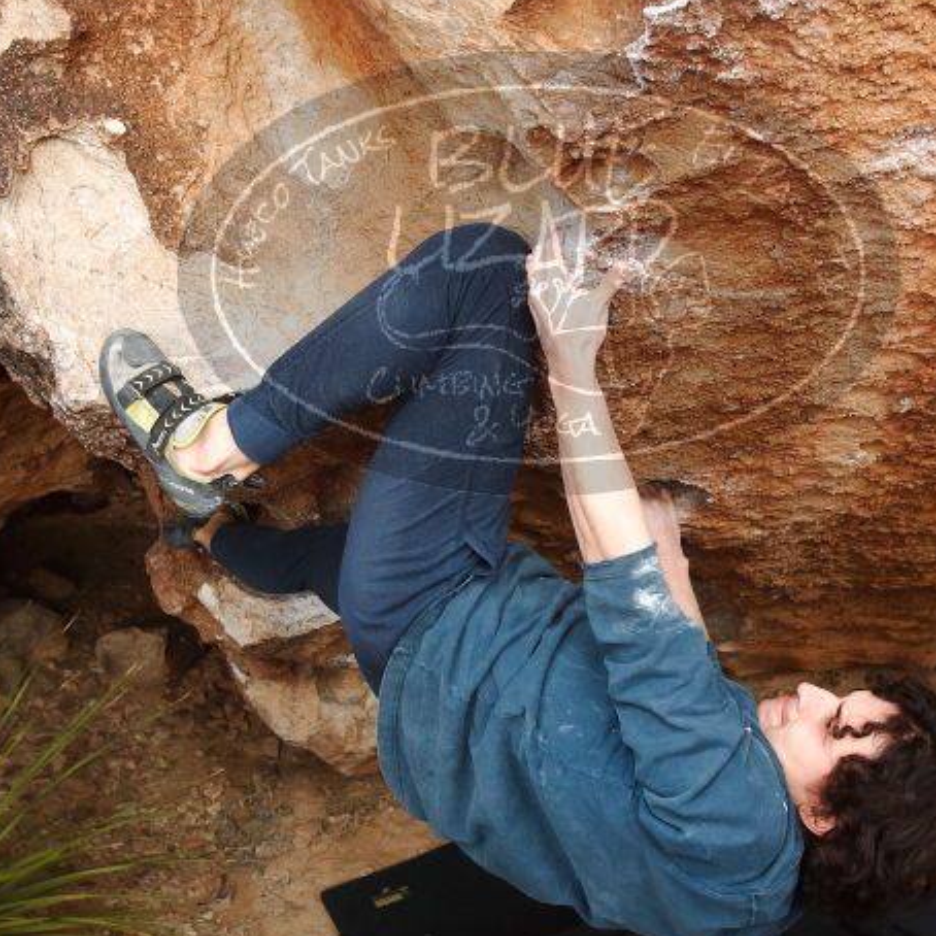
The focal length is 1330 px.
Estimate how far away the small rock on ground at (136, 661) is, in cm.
337.5
